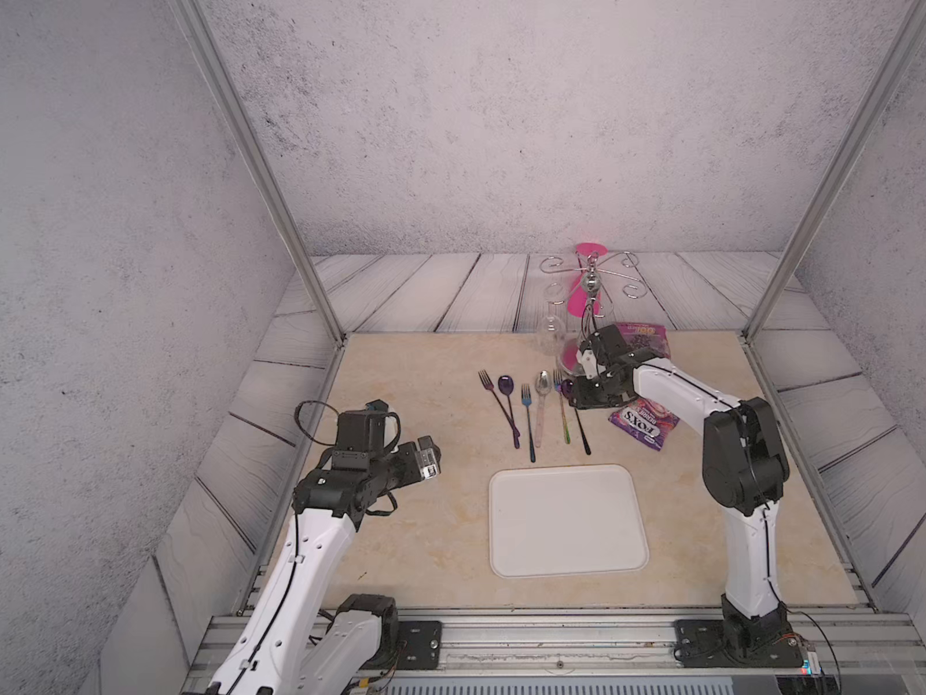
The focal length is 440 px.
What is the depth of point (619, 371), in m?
0.75
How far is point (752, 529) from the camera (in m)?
0.58
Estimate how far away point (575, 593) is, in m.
0.81
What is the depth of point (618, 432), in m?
1.03
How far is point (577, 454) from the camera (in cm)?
99.5
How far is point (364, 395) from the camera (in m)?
1.11
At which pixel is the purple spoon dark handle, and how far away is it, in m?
(506, 383), 1.109 m
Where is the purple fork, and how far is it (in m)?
(484, 377), 1.129 m
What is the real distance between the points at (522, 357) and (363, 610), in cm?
70.0
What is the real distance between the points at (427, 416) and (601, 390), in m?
0.44
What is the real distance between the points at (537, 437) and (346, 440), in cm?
51.1
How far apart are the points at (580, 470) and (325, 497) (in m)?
0.57
